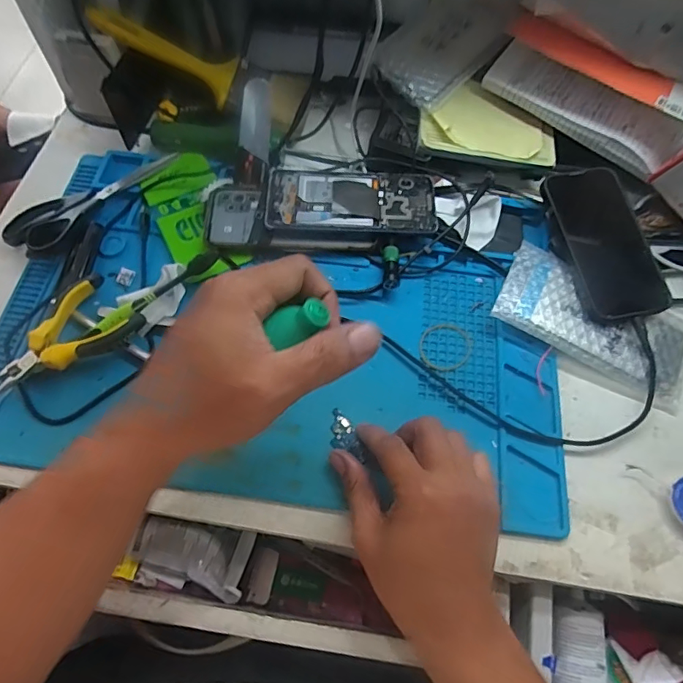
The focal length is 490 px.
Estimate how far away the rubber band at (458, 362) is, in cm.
42.9
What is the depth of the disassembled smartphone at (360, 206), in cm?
46.6
